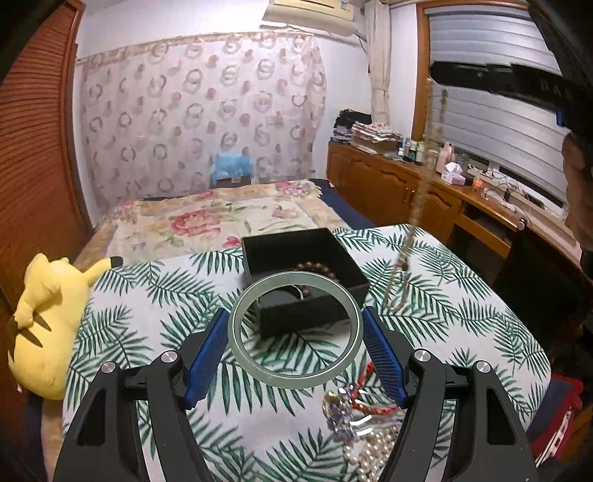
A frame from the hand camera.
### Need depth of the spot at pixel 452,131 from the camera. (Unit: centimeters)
about 129 centimeters

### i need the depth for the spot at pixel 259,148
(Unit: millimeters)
about 1938 millimeters

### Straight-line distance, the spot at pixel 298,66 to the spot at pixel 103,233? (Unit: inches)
about 80 inches

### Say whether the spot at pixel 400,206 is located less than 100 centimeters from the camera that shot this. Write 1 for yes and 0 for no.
0

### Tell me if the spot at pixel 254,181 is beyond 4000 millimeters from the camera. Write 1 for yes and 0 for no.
0

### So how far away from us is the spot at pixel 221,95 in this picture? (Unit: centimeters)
about 154 centimeters

